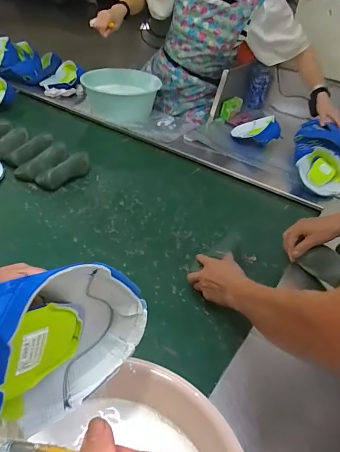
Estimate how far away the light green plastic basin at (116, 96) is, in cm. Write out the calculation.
Edge pixels: (81, 83), (161, 83)
Actual size ≈ 33.6 cm
Size in the image = 161 − 81 = 80 px
Focal length ≈ 350 px
Distance from the camera = focal length × actual size ÷ size in the image = 350 × 33.6 ÷ 80 = 147.0 cm
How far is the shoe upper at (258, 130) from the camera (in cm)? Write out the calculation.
Edge pixels: (231, 136), (278, 122)
Actual size ≈ 18.0 cm
Size in the image = √((278 − 231)² + (136 − 122)²) = 49 px
Distance from the camera = focal length × actual size ÷ size in the image = 350 × 18.0 ÷ 49 = 128.6 cm
